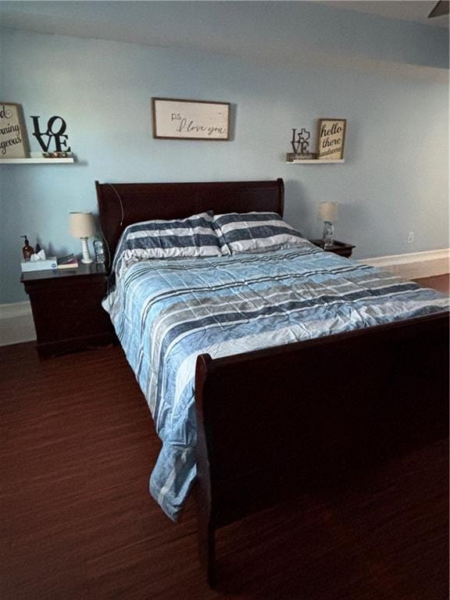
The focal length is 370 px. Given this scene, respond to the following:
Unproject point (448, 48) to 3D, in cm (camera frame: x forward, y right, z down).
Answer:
(323, 196, -221)

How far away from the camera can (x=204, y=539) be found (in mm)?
1239

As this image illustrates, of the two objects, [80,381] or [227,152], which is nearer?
[80,381]

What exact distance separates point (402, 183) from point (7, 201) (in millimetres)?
3918

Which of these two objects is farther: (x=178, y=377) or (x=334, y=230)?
(x=334, y=230)

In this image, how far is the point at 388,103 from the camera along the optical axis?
12.3ft

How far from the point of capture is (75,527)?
1.47 m

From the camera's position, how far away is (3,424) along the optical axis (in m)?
2.03

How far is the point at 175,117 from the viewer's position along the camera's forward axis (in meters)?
2.91

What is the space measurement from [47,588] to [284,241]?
8.19ft

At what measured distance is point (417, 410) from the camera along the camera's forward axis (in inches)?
57.6

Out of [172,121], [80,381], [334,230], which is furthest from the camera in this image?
[334,230]

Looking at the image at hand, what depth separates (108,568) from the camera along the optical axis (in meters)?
1.33

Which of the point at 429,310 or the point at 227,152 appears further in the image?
the point at 227,152

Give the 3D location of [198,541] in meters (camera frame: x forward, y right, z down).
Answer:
(1.38, -0.10, 0.90)

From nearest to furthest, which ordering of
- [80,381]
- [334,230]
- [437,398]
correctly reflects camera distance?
[437,398], [80,381], [334,230]

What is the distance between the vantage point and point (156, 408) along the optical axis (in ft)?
5.26

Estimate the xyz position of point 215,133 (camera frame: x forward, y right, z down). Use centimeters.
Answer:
(308, -8, -139)

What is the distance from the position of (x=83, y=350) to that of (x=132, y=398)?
0.78 m

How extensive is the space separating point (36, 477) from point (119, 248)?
5.25ft

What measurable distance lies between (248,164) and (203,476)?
9.19 ft

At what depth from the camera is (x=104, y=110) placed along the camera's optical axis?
8.94 ft

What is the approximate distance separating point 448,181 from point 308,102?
2.25m
